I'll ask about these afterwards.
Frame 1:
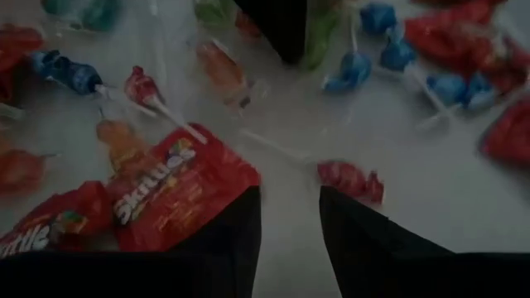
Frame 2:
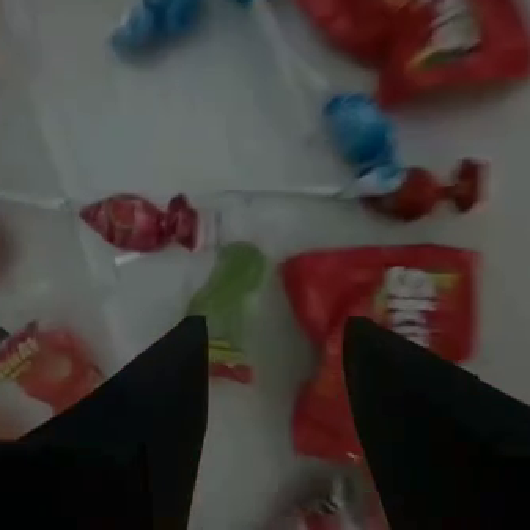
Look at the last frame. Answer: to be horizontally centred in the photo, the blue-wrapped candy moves right.
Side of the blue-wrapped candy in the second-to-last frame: right.
